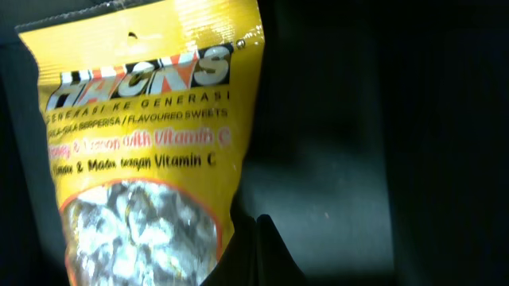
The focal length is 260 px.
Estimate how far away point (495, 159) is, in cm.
11.6
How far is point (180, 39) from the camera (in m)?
0.11
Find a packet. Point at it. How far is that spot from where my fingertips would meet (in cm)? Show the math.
Where the fingertips would meet: at (251, 236), depth ≈ 9.5 cm
Packet: at (149, 64), depth ≈ 11.3 cm
Forward = object depth - fingertip depth = 11.3 - 9.5 = 1.8 cm
Right of the fingertips ≈ -4.5 cm
Down from the fingertips ≈ -6.9 cm
Distance = √(forward² + right² + down²) = √(1.8² + (-4.5)² + (-6.9)²) = 8.4 cm
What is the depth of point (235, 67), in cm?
10.6
